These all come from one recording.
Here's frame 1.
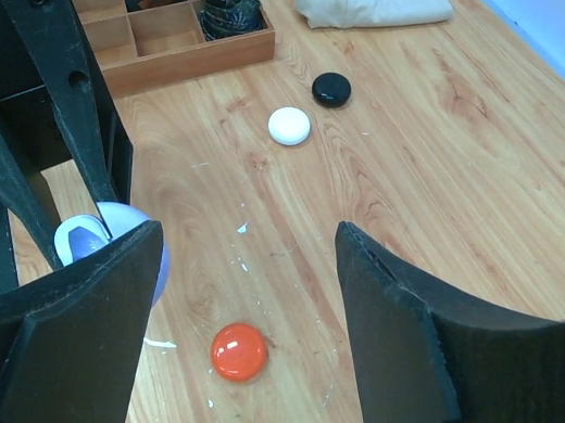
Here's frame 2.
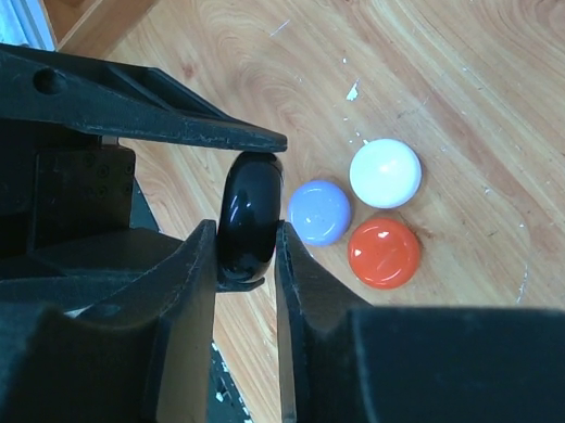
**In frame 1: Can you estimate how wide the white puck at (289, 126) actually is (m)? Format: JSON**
{"result_m": 0.051}

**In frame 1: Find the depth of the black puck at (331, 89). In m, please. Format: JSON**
{"result_m": 0.522}

